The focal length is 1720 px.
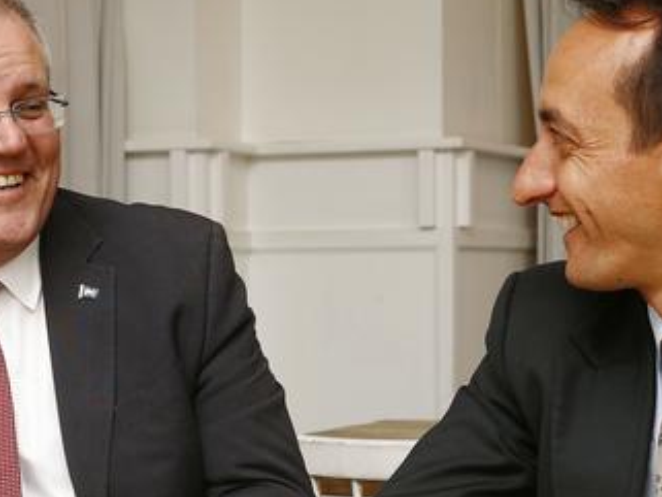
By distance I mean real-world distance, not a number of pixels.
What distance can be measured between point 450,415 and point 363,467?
1063 millimetres

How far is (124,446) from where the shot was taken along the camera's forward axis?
7.85ft

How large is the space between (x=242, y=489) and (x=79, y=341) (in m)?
0.31

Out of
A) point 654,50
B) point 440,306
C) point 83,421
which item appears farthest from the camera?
point 440,306

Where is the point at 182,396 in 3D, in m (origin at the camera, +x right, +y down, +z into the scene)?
(-0.21, 0.21, 2.45)

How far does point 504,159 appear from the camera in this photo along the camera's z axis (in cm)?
610

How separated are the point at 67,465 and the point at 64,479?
27mm

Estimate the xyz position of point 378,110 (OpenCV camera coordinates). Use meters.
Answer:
(0.16, -0.46, 5.77)

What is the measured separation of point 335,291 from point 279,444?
3382 millimetres

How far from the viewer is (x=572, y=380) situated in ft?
6.75

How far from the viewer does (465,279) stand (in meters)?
5.74

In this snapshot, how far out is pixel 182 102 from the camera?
5714 mm

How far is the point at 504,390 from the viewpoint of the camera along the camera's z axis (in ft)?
7.08

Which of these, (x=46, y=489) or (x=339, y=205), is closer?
(x=46, y=489)

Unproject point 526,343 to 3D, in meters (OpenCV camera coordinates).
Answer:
(0.24, 0.12, 2.13)

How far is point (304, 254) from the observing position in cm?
584

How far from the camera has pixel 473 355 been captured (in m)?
5.84

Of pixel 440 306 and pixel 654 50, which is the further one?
pixel 440 306

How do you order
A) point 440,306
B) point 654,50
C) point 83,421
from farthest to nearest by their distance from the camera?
point 440,306 > point 83,421 > point 654,50

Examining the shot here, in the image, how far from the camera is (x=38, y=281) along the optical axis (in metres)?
2.48

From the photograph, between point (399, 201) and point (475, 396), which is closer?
point (475, 396)

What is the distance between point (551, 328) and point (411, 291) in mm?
3579

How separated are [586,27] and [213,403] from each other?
0.81 meters
